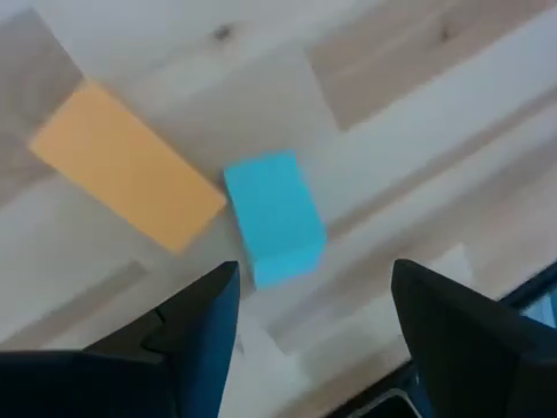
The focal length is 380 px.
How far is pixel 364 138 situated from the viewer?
162 mm

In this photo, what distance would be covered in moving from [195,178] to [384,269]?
0.108 metres

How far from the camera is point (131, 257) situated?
0.497 ft

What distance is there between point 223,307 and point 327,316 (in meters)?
0.114

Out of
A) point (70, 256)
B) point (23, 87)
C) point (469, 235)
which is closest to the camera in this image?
point (23, 87)

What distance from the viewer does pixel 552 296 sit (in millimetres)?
229

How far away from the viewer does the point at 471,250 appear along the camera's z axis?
0.657 ft

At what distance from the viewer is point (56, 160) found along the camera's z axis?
0.120m

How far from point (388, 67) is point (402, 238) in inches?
3.16

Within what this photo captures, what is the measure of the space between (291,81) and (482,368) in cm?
11.6

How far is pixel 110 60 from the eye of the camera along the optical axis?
0.127 metres

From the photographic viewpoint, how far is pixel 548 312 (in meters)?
0.232

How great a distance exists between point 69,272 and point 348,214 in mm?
119

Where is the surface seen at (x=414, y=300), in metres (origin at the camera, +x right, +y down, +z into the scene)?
(0.033, 0.022, 0.090)

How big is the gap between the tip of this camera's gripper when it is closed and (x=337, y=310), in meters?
0.088

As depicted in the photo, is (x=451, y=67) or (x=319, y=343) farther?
(x=319, y=343)

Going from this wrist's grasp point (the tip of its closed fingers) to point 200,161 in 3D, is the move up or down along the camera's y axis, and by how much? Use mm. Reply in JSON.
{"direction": "up", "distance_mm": 38}

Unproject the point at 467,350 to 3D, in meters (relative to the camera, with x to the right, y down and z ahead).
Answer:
(0.036, 0.027, 0.070)

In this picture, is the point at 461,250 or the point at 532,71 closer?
the point at 532,71

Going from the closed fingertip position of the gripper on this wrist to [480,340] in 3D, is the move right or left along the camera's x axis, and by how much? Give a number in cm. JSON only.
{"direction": "right", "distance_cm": 2.5}

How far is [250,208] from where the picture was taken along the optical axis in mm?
140

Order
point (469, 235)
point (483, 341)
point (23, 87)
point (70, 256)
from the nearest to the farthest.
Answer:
1. point (483, 341)
2. point (23, 87)
3. point (70, 256)
4. point (469, 235)

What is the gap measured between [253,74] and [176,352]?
0.358ft

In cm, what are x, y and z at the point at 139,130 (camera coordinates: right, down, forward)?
(-4.6, -2.6, 12.4)

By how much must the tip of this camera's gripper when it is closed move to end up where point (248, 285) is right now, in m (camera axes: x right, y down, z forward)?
(-0.024, 0.014, 0.061)

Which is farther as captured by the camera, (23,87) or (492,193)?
(492,193)

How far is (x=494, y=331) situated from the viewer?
64 millimetres
